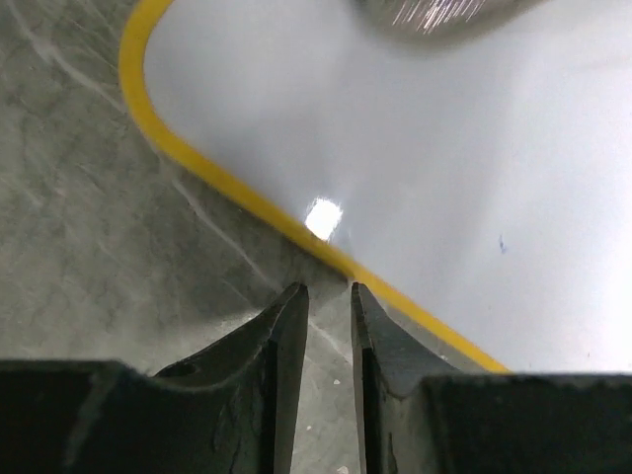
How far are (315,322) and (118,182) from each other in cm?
8.1

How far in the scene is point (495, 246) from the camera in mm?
171

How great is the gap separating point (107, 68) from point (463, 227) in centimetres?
12.9

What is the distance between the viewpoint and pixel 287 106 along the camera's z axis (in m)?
0.130

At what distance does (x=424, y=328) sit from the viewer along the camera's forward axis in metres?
0.174

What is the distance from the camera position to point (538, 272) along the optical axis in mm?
183

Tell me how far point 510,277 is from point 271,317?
0.120 m

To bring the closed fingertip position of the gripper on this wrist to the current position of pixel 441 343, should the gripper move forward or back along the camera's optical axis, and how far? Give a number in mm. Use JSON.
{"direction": "forward", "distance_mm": 30}

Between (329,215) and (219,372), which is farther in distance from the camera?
(329,215)

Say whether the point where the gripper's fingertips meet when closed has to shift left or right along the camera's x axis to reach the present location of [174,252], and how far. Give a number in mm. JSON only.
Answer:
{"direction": "left", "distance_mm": 48}

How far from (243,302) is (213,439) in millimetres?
94

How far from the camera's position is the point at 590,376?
3.2 cm

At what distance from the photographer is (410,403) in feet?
0.135

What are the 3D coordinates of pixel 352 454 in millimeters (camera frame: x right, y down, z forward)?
(16, 96, 187)

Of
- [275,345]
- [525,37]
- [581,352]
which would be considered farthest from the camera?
[581,352]

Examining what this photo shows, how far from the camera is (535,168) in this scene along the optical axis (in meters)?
0.164

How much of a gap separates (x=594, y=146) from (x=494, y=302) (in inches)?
3.05

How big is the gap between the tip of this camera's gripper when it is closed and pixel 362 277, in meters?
0.017

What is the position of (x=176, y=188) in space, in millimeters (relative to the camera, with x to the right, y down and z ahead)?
(-41, -14, 129)

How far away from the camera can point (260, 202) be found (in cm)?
13.8

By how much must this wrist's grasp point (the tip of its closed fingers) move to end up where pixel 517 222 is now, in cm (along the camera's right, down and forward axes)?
(7.9, -2.4, 2.1)

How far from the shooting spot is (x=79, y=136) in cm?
11.8

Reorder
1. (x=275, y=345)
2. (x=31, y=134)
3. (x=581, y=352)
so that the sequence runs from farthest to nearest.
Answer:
1. (x=581, y=352)
2. (x=31, y=134)
3. (x=275, y=345)

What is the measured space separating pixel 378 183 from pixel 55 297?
10.6 cm

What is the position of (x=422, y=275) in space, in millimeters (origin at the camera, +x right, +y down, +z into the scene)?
(42, 15, 165)

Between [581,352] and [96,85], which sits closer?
[96,85]

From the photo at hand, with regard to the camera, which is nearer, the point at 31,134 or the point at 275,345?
the point at 275,345
